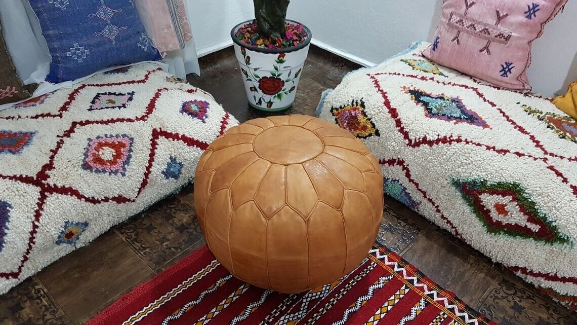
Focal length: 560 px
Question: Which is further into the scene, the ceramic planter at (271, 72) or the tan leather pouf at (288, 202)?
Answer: the ceramic planter

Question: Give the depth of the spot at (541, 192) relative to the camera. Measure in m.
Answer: 1.62 m

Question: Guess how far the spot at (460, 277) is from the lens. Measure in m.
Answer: 1.72 m

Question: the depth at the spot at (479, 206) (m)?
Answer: 1.73 m

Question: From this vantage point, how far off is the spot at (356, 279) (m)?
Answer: 1.69 m

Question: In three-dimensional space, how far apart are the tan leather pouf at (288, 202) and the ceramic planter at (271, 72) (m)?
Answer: 0.99 m

